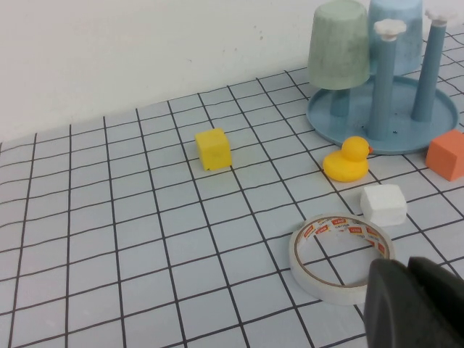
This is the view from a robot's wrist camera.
To slide the yellow duck toward the yellow cube seen at (213, 146), which way should I push it, right or left, from the camera's view?
Answer: Left
For someone standing behind the camera and looking the same way, is the yellow duck to their left or right?
Answer: Right
Looking at this photo directly, which side of the picture is the teal stand seen at (424, 101) on, left or right?
Answer: Right
Which border of the frame, right or left, lies nearest the teal stand seen at (424, 101)?
Answer: Right
